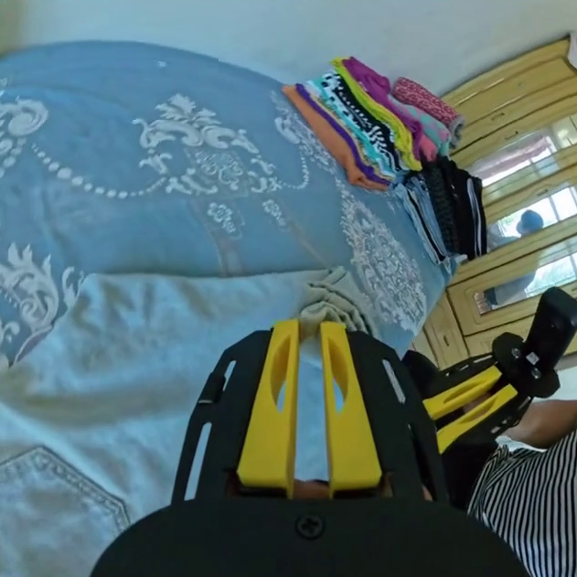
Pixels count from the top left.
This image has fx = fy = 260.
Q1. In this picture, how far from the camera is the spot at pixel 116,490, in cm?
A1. 26.5 cm

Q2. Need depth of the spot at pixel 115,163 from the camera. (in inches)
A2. 21.4 in

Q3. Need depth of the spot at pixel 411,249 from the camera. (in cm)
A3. 164.0 cm

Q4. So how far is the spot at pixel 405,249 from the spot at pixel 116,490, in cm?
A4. 173.3 cm

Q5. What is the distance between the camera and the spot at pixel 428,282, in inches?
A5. 63.4 in

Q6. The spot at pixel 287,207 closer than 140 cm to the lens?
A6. yes

